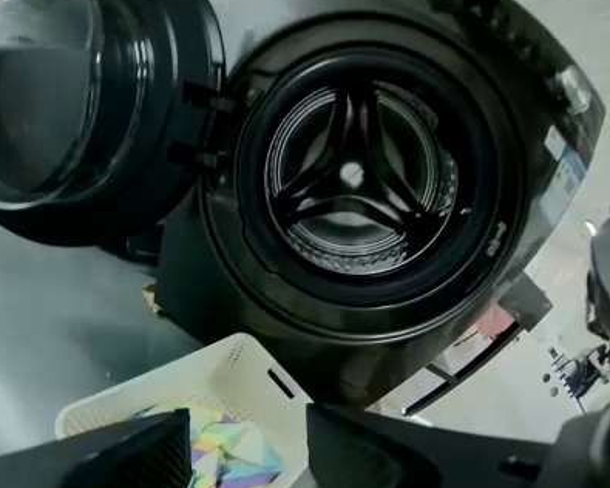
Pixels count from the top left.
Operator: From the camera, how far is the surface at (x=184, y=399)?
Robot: 14.4 inches.
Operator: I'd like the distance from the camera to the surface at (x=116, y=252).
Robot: 24.9 inches.
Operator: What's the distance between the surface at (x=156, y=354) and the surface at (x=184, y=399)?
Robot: 5.5 inches.
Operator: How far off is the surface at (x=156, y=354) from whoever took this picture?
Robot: 17.0 inches.
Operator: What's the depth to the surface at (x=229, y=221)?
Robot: 15.7 inches.
